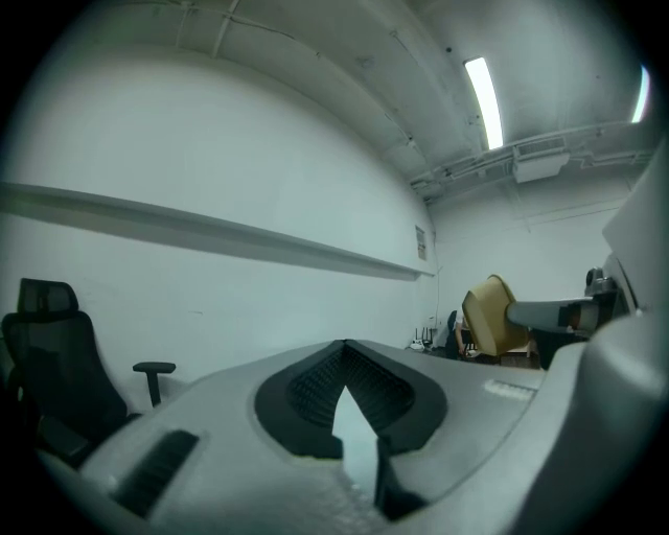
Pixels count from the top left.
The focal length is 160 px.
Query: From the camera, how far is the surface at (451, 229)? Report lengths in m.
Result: ~2.776m
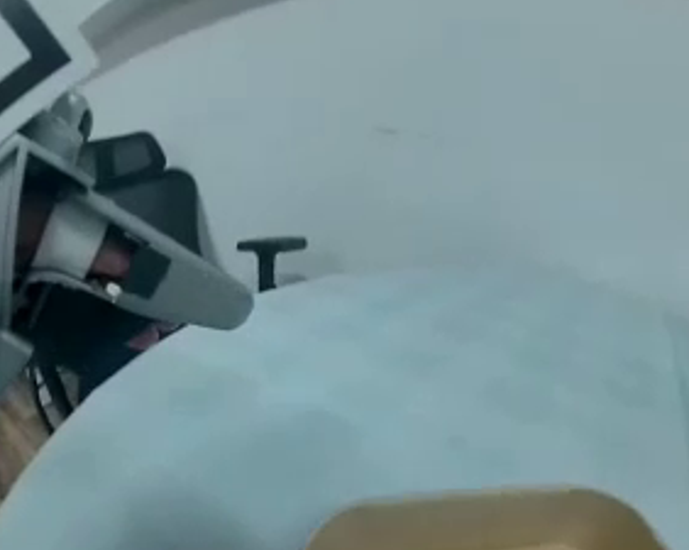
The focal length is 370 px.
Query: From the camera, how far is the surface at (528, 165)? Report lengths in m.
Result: ~0.759m
